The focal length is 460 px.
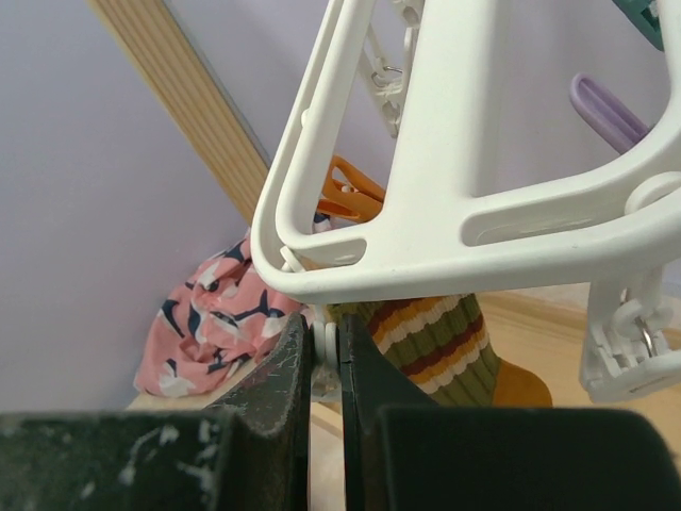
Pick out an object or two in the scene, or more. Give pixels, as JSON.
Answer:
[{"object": "hanger", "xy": [534, 229]}]

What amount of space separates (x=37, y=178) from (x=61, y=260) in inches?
4.98

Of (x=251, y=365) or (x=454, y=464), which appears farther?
(x=251, y=365)

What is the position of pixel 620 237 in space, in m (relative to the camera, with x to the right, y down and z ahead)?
(0.057, -0.004, 0.091)

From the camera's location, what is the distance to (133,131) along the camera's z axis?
2.453 feet

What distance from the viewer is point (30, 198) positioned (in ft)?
2.183

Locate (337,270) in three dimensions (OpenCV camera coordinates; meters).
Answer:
(-0.001, 0.004, 0.126)

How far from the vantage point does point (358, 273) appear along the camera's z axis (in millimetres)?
121

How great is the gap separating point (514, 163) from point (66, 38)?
64.6cm

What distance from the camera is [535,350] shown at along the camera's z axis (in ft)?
1.733

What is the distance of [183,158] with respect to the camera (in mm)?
815

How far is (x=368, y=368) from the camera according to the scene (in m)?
0.096

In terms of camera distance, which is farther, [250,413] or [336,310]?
[336,310]

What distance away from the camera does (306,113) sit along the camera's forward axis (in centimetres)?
16.9

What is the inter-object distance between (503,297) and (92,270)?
629mm

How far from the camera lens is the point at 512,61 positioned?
47.6cm

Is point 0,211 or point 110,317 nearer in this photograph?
point 0,211

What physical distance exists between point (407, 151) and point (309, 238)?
0.124ft
